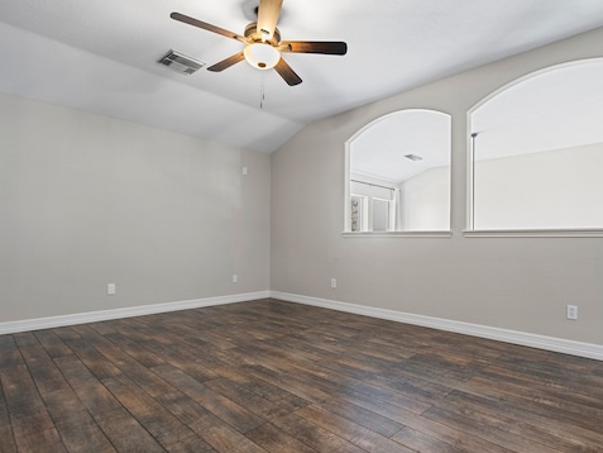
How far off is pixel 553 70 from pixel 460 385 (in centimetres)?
293

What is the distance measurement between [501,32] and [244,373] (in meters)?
3.51

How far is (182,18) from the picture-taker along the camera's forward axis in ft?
7.71

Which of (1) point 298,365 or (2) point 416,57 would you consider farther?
(2) point 416,57

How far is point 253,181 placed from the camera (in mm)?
5894

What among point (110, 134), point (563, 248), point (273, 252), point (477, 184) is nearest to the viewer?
point (563, 248)

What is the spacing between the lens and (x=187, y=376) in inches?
98.1

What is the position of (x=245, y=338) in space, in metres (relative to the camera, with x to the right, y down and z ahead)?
(-0.55, 1.14, 3.44)

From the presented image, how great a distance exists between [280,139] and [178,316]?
3.13 metres

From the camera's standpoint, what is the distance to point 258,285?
586 centimetres

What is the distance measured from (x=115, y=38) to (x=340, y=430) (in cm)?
362

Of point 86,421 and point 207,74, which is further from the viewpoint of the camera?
point 207,74

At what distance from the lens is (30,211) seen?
3925 millimetres

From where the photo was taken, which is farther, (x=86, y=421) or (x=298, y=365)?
(x=298, y=365)

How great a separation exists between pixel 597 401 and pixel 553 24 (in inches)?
114

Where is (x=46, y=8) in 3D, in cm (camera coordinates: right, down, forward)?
(-194, -166, 286)

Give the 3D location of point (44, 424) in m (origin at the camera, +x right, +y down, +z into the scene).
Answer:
(-1.37, 1.07, 1.89)

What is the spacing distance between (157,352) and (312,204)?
307 cm

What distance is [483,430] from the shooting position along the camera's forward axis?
65.5 inches

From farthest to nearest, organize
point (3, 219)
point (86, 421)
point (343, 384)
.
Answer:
point (3, 219) → point (343, 384) → point (86, 421)

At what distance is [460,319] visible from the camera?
350 centimetres

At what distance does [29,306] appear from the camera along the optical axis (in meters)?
3.86

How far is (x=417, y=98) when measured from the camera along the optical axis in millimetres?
4038
